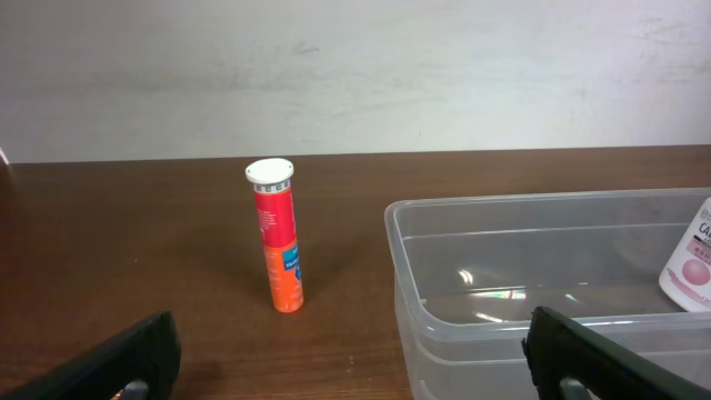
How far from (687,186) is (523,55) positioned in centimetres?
31.0

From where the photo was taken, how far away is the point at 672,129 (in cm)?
65.0

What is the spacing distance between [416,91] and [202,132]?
0.362m

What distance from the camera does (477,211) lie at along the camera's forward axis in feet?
0.977

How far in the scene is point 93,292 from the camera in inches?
13.64

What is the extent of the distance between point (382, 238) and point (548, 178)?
30.4 centimetres

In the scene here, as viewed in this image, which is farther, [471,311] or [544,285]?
[544,285]

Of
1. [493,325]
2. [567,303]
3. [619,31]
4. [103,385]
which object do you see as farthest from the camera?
[619,31]

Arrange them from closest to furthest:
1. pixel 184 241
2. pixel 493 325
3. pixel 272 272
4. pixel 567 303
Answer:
pixel 493 325, pixel 272 272, pixel 567 303, pixel 184 241

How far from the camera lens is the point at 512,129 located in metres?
0.633

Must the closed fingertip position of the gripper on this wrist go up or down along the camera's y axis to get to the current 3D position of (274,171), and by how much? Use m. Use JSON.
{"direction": "up", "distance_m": 0.055}

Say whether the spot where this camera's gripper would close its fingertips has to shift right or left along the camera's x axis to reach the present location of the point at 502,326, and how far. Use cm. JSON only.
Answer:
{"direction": "right", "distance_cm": 7.9}

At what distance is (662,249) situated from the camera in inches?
13.01

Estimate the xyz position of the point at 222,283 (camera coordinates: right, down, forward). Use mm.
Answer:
(-133, 82, 357)

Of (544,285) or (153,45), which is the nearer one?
(544,285)

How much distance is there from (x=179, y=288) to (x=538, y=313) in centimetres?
34.5

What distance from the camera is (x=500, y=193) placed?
0.511m

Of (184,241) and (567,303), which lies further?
(184,241)

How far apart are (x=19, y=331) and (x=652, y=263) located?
0.574m

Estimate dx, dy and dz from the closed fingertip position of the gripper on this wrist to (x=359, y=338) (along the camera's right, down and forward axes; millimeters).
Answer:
(3, 81, 206)

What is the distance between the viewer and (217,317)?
0.320 m

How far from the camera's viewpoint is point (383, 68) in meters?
0.570

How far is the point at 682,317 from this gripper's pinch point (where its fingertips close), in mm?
203

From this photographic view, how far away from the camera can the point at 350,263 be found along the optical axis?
1.256ft

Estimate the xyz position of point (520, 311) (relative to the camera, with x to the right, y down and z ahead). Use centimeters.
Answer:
(14.8, 10.0, 32.4)

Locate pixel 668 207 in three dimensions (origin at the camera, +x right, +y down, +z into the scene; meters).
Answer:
(0.269, 0.005, 0.308)

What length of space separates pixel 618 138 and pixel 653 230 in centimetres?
42.0
